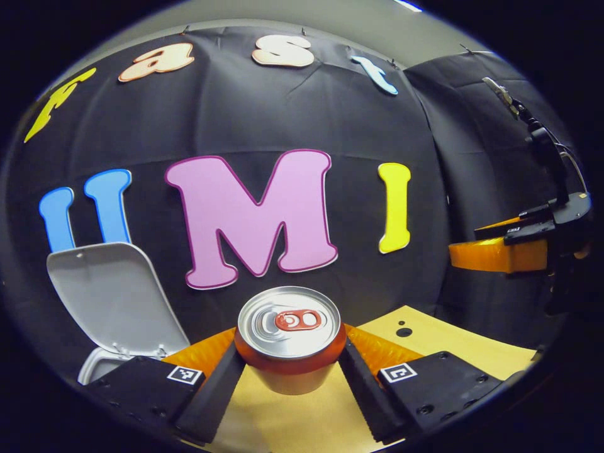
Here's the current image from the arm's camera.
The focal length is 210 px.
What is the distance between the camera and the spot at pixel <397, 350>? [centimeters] Around 8.4 cm
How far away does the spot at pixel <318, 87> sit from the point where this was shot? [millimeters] Around 414 mm
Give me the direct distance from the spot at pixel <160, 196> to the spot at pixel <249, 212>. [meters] Around 0.191 m
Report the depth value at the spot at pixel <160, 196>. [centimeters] Around 32.5 cm
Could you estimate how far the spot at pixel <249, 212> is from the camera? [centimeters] Around 39.4 cm
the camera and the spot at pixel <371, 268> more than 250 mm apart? Yep
